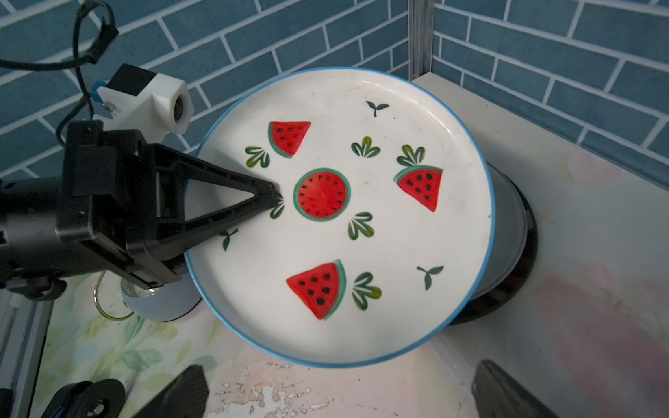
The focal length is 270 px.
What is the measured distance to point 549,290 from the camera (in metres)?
0.26

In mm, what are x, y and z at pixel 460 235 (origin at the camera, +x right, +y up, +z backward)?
(80, -16, -174)

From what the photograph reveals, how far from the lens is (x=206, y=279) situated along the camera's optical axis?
16.9 cm

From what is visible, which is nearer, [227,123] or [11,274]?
[11,274]

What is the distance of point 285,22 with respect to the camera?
16.92 inches

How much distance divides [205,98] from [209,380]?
0.37 metres

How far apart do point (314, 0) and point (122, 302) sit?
0.49 metres

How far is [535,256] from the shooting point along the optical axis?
25.6 cm

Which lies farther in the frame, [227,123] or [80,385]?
[80,385]

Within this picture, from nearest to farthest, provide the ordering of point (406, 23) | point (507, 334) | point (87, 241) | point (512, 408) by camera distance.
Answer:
point (512, 408) < point (87, 241) < point (507, 334) < point (406, 23)

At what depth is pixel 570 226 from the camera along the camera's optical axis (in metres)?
0.29

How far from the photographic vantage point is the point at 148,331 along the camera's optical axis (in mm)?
325

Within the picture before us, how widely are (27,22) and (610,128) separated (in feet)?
2.24

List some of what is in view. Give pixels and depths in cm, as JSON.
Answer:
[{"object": "watermelon plate", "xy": [360, 240], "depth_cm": 18.5}]

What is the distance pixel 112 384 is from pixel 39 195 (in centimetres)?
22.5

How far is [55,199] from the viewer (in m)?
0.14

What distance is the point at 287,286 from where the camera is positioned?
0.17 m

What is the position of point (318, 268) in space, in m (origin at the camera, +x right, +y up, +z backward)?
(-0.010, -0.037, -0.177)
